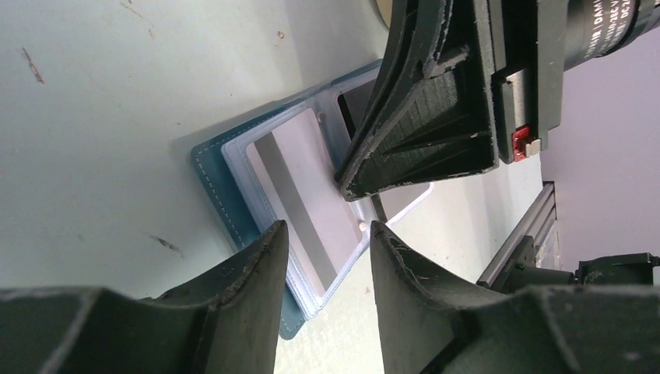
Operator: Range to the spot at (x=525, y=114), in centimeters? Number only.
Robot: 14.2
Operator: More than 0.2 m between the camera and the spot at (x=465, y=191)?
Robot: yes
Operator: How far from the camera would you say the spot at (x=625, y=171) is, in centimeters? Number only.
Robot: 56.2
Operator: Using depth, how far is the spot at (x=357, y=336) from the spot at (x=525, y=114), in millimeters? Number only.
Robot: 159
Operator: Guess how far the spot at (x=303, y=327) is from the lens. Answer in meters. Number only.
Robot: 0.180
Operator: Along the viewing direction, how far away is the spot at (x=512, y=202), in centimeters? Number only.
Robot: 45.3
